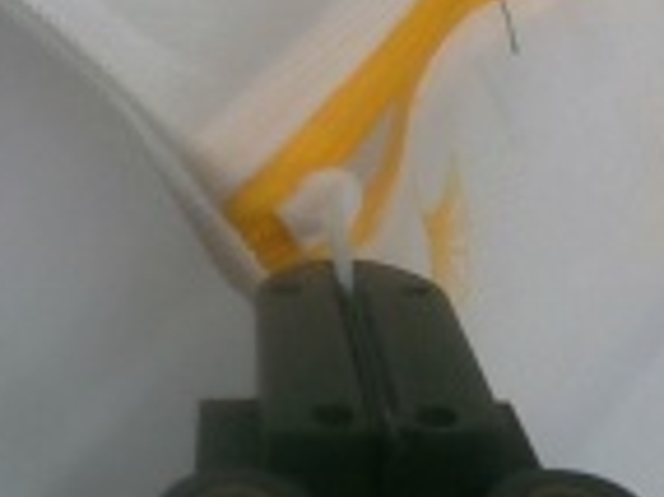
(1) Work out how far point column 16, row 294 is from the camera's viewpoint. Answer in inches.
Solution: 7.3 in
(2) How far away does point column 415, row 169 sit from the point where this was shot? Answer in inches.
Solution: 9.5 in
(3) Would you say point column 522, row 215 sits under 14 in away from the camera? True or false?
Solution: true
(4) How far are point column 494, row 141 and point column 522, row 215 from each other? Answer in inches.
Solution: 0.8 in
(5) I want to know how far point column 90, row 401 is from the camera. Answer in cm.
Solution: 19.0 cm
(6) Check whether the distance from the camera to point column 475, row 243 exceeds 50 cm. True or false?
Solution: false
